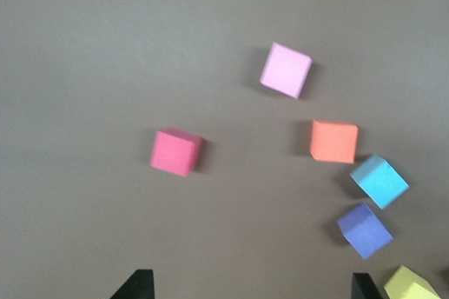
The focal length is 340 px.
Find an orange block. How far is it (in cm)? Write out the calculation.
Position in the image: (334, 139)
Edges: (332, 161), (335, 123)
Apparent span = sqrt((335 - 332)^2 + (161 - 123)^2) = 38 px
Actual span ≈ 6.1 cm
Depth = focal length * actual span / apparent span = 340 * 6.1 / 38 = 54.6 cm
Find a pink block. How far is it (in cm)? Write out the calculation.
Position in the image: (286, 68)
Edges: (278, 90), (293, 50)
Apparent span = sqrt((293 - 278)^2 + (90 - 50)^2) = 43 px
Actual span ≈ 6.4 cm
Depth = focal length * actual span / apparent span = 340 * 6.4 / 43 = 50.6 cm
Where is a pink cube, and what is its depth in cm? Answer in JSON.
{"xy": [176, 149], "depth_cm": 53.6}
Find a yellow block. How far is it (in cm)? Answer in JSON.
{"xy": [412, 294], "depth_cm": 59.3}
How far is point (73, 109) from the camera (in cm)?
58.0
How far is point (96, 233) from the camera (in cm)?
63.0
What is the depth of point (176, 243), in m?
0.63
